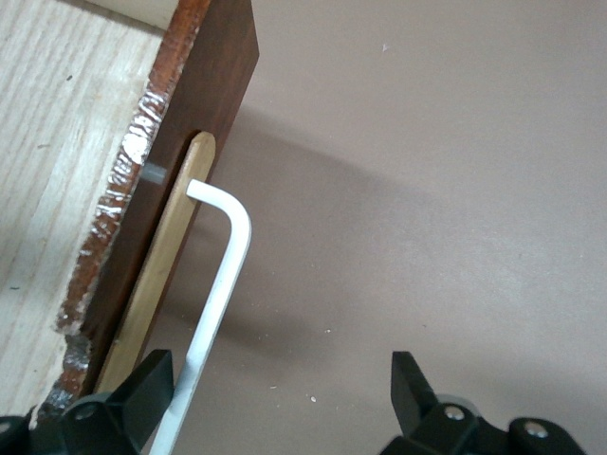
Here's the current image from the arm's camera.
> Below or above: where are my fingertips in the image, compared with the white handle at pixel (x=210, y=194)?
In the image, the fingertips are below the white handle at pixel (x=210, y=194).
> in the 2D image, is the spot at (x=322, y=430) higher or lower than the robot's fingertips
The spot at (x=322, y=430) is lower in the 2D image.
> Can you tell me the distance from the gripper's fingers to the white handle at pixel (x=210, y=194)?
Estimated at 9 cm.
